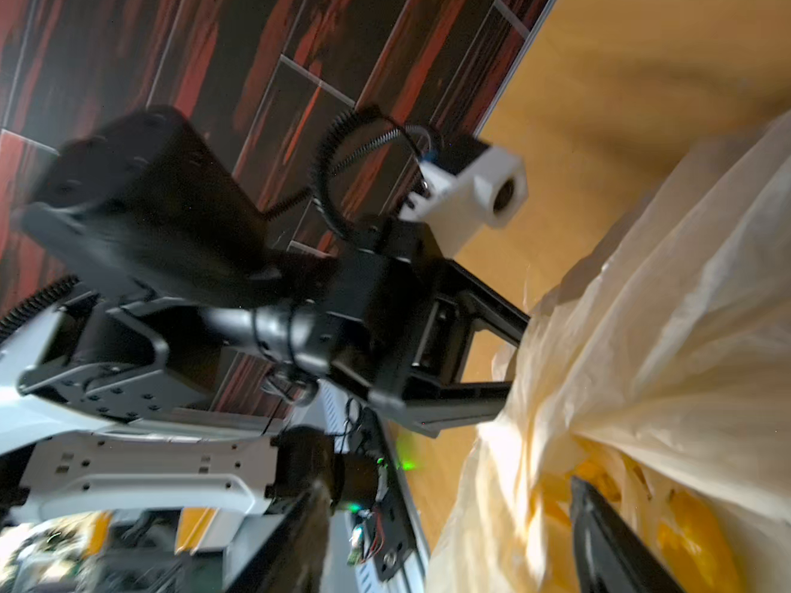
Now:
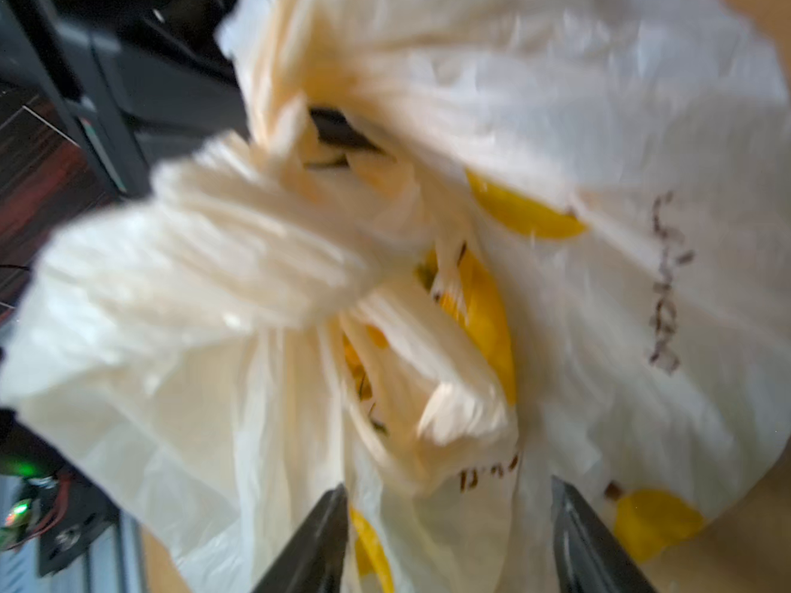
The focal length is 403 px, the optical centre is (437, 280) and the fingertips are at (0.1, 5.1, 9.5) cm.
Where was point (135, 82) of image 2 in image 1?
[416, 417]
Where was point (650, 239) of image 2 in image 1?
out of view
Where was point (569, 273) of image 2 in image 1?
out of view
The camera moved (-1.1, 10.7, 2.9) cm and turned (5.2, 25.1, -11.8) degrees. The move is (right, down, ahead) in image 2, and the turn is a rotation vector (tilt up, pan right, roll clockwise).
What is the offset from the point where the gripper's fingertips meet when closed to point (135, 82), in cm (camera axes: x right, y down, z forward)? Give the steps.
Match in image 1: (416, 417)
Lens distortion: small
Corrected for the turn = (416, 417) rotated by (-5.2, -25.1, 11.8) degrees = (178, 455)
Disparity in y = 455 − 82 = 373 px
Pixels from centre = 455 − 280 = 175 px
Depth = (focal length × move down − pixels from centre × move ahead) / disparity = (403 × 10.7 − 175 × 2.9) / 373 = (4312.1 − 507.5) / 373 = 3804.6 / 373 = 10.2 cm
Right of the camera ≈ -7.7 cm
Down from the camera ≈ -4.7 cm
Offset = (right, down, depth) − fingertips = (-7.7, -4.7, 10.2) − (0.1, 5.1, 9.5) = (-7.8, -9.8, 0.7) cm
Is that point where the fingertips would close? no
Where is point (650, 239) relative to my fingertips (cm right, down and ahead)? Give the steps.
Match in image 1: out of view, so can't triangulate
Estimated depth ≈ 11.4 cm
Right of the camera = (x − centre x) × depth / focal length = (650 − 437) × 11.4 / 403 = 6.0 cm
Down from the camera = (y − centre y) × depth / focal length = (239 − 280) × 11.4 / 403 = -1.2 cm
Offset = (right, down, depth) − fingertips = (6.0, -1.2, 11.4) − (0.1, 5.1, 9.5) = (5.9, -6.3, 1.9) cm
Is that point where the fingertips would close? no
